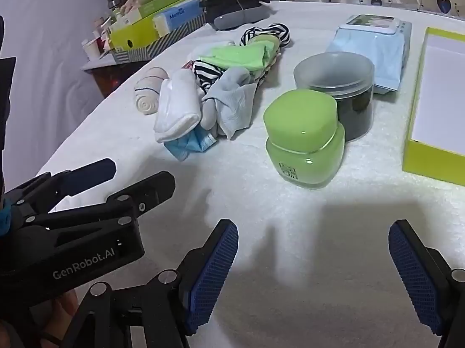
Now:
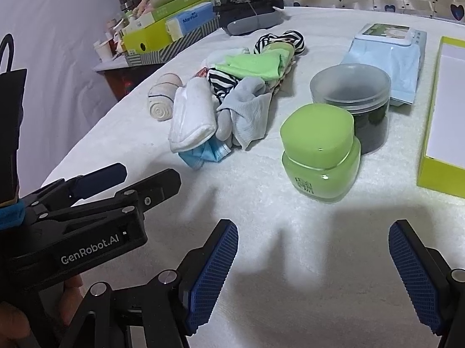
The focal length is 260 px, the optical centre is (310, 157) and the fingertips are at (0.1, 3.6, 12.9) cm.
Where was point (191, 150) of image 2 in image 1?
[176, 140]
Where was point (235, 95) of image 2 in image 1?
[220, 85]
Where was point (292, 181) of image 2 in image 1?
[276, 168]
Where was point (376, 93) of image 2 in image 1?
[359, 78]
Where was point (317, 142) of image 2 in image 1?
[300, 126]
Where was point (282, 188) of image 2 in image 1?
[267, 176]
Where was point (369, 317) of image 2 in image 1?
[357, 304]
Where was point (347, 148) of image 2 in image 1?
[330, 132]
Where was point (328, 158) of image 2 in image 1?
[311, 142]
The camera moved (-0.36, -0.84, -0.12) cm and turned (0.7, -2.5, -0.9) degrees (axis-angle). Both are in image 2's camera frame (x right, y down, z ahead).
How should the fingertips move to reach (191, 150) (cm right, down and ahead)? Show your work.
Same point in image 1: (176, 140)
Lens distortion: too large to triangulate
Depth ≈ 22.5 cm
Right of the camera ≈ -11.2 cm
Down from the camera ≈ -0.6 cm
From the fingertips = (right, down, depth) − fingertips = (-11.2, -0.6, 22.5) − (0.1, 3.6, 12.9) = (-11.3, -4.2, 9.6) cm
If I closed now, would that point be between the fingertips? no
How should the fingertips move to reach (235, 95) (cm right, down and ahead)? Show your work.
Same point in image 1: (220, 85)
Lens distortion: small
With the camera's turn undone = (220, 85) rotated by (-0.7, 2.5, 0.9) degrees = (234, 88)
Parallax in y = 88 − 95 = -7 px, too small to triangulate
Depth ≈ 24.1 cm
Right of the camera ≈ -7.3 cm
Down from the camera ≈ -6.1 cm
From the fingertips = (right, down, depth) − fingertips = (-7.3, -6.1, 24.1) − (0.1, 3.6, 12.9) = (-7.4, -9.7, 11.2) cm
If I closed now, would that point be between the fingertips? no
